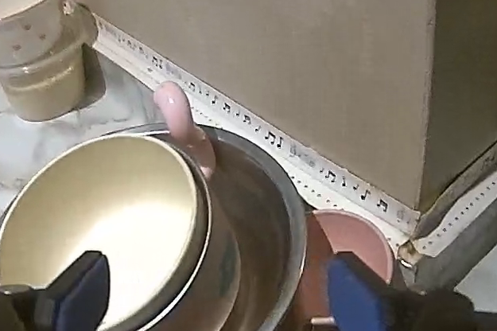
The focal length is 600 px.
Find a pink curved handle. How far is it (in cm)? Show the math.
Location: (168, 98)
Opposite edges: (161, 84), (211, 178)
Size in pixels = √((211 - 161)² + (178 - 84)²) = 106 px
Real size ≈ 6.3 cm
Depth = focal length × real size / size in pixels = 600 × 6.3 / 106 = 35.7 cm
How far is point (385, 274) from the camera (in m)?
0.302
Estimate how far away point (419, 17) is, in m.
0.253
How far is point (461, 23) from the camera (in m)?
0.265
